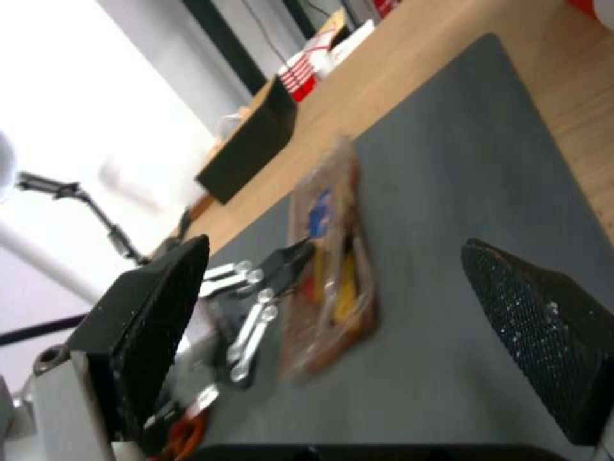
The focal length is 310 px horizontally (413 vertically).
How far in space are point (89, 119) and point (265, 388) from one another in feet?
2.48

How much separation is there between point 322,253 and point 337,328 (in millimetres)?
76

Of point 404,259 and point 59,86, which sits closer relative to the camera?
point 404,259

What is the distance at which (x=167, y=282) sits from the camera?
89 millimetres

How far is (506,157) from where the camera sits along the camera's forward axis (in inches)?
9.58

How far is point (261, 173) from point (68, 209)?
75.0 cm

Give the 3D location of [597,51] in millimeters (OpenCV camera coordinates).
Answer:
(217, -101, 232)

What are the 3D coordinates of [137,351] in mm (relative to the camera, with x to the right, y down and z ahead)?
(-41, 22, 74)

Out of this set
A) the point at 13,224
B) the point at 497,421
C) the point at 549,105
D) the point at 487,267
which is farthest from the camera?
the point at 13,224

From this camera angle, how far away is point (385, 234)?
299 mm

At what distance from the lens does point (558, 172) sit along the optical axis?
209 mm

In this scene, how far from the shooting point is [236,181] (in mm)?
669

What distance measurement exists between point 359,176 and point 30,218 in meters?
1.19

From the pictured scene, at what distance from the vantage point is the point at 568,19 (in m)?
0.27

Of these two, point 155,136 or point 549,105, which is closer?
point 549,105

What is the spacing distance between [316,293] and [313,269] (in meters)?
0.03

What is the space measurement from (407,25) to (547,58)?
0.851ft

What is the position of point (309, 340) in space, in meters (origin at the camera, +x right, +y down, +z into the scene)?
(0.001, 0.073, 0.275)

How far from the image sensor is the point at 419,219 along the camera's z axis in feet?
0.91

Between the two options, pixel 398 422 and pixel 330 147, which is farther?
pixel 330 147

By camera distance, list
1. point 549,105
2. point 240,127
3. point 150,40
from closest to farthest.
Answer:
point 549,105, point 240,127, point 150,40

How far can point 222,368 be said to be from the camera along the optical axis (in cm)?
27.6

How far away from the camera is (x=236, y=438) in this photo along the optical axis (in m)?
0.31
